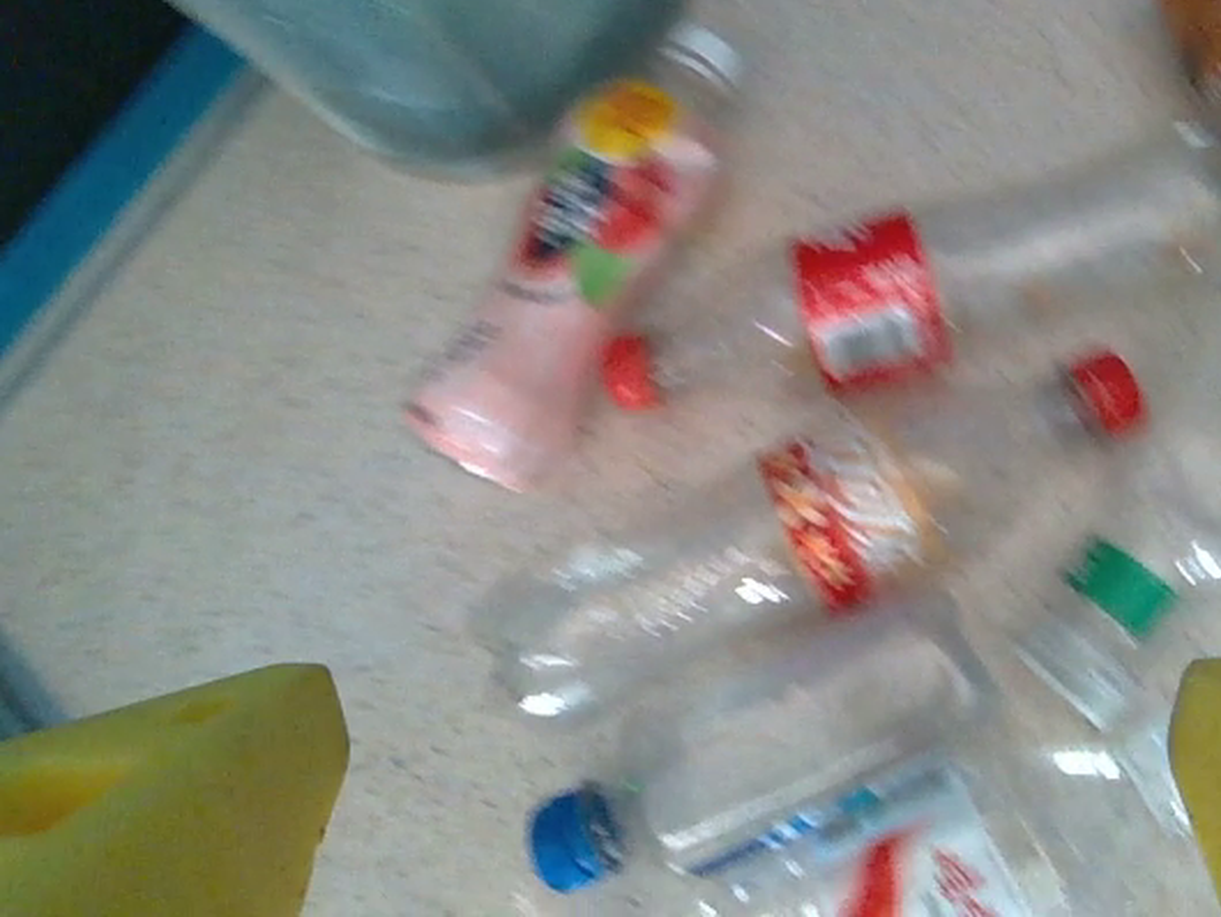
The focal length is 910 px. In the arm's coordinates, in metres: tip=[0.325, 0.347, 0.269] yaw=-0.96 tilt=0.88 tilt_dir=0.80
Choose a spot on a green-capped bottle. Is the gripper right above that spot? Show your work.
Green-capped bottle: at (1123, 584)
Spot straight below the gripper: (909, 737)
Gap right in the picture ≈ 0.070 m
Gap up in the picture ≈ 0.044 m
Picture right, in the arm's axes = (cos(yaw), sin(yaw)) = (cos(-0.96), sin(-0.96)) = (0.574, -0.819)
Picture up, in the arm's axes = (-sin(yaw), cos(yaw)) = (0.819, 0.574)
Move = gap right × picture right + gap up × picture up = 0.070 × (0.574, -0.819) + 0.044 × (0.819, 0.574) = (0.076, -0.032) m
New position = tip + move = (0.325, 0.347) + (0.076, -0.032) = (0.401, 0.315) m
Length of the move = √(0.076² + (-0.032)²) = 0.082 m
Lined up (within 0.02 m)? 0.082 ≥ 0.02, so no
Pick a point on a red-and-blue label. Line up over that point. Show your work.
Red-and-blue label: at (899, 869)
Spot straight below the gripper: (909, 737)
Gap right in the picture ≈ -0.003 m
Gap up in the picture ≈ -0.034 m
Picture right, in the arm's axes = (cos(yaw), sin(yaw)) = (cos(-0.96), sin(-0.96)) = (0.574, -0.819)
Picture up, in the arm's axes = (-sin(yaw), cos(yaw)) = (0.819, 0.574)
Move = gap right × picture right + gap up × picture up = -0.003 × (0.574, -0.819) + (-0.034) × (0.819, 0.574) = (-0.030, -0.017) m
New position = tip + move = (0.325, 0.347) + (-0.030, -0.017) = (0.295, 0.330) m
Length of the move = √((-0.030)² + (-0.017)²) = 0.034 m
Lined up to begin with (within 0.02 m)? 0.034 ≥ 0.02, so no
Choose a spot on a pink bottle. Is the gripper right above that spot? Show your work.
Pink bottle: at (556, 305)
Spot straight below the gripper: (909, 737)
Gap right in the picture ≈ -0.120 m
Gap up in the picture ≈ 0.156 m
Picture right, in the arm's axes = (cos(yaw), sin(yaw)) = (cos(-0.96), sin(-0.96)) = (0.574, -0.819)
Picture up, in the arm's axes = (-sin(yaw), cos(yaw)) = (0.819, 0.574)
Move = gap right × picture right + gap up × picture up = -0.120 × (0.574, -0.819) + 0.156 × (0.819, 0.574) = (0.059, 0.188) m
New position = tip + move = (0.325, 0.347) + (0.059, 0.188) = (0.384, 0.535) m
Length of the move = √(0.059² + 0.188²) = 0.197 m
Lined up (within 0.02 m)? 0.197 ≥ 0.02, so no
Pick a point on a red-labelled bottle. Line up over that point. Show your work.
Red-labelled bottle: at (876, 305)
Spot straight below the gripper: (909, 737)
Gap right in the picture ≈ 0.002 m
Gap up in the picture ≈ 0.139 m
Picture right, in the arm's axes = (cos(yaw), sin(yaw)) = (cos(-0.96), sin(-0.96)) = (0.574, -0.819)
Picture up, in the arm's axes = (-sin(yaw), cos(yaw)) = (0.819, 0.574)
Move = gap right × picture right + gap up × picture up = 0.002 × (0.574, -0.819) + 0.139 × (0.819, 0.574) = (0.115, 0.078) m
New position = tip + move = (0.325, 0.347) + (0.115, 0.078) = (0.440, 0.425) m
Length of the move = √(0.115² + 0.078²) = 0.139 m
Lined up to begin with (within 0.02 m)? 0.139 ≥ 0.02, so no
